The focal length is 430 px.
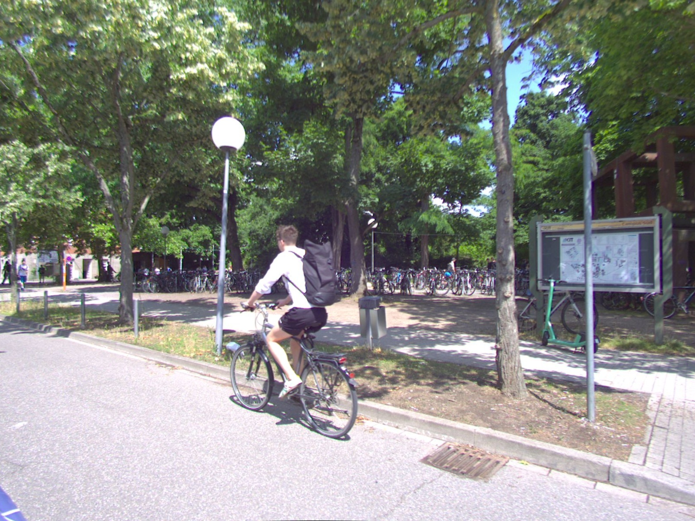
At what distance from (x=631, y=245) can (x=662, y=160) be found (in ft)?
25.8

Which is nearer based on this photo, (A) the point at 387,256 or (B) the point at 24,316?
(B) the point at 24,316

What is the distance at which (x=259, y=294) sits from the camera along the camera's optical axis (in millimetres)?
22167

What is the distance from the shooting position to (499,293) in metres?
4.86

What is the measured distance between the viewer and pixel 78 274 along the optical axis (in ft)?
169

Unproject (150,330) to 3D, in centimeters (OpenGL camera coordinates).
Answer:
(-460, -157, -981)

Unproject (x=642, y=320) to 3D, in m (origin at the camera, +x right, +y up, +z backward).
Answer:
(7.17, -1.41, -11.09)

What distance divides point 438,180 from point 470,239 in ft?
73.5

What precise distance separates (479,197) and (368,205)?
13.7 ft

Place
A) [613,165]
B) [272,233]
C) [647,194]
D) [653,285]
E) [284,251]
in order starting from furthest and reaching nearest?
[284,251] → [272,233] → [647,194] → [613,165] → [653,285]

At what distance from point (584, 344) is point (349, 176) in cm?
801

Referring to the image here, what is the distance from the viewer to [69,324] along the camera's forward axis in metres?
10.9

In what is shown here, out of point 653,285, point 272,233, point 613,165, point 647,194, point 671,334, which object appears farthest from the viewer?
point 272,233

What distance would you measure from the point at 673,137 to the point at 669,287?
4.10 metres

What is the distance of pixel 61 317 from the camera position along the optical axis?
12.9m

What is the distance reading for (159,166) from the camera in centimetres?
1222

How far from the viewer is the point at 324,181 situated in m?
13.3

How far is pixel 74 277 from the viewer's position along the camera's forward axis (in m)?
50.0

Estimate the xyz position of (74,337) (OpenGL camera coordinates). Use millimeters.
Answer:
(-6084, -1663, -9267)

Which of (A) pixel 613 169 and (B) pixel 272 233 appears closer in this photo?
(A) pixel 613 169

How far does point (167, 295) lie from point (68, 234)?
20.3m

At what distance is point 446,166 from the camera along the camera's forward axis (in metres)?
12.7

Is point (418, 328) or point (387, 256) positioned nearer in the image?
point (418, 328)
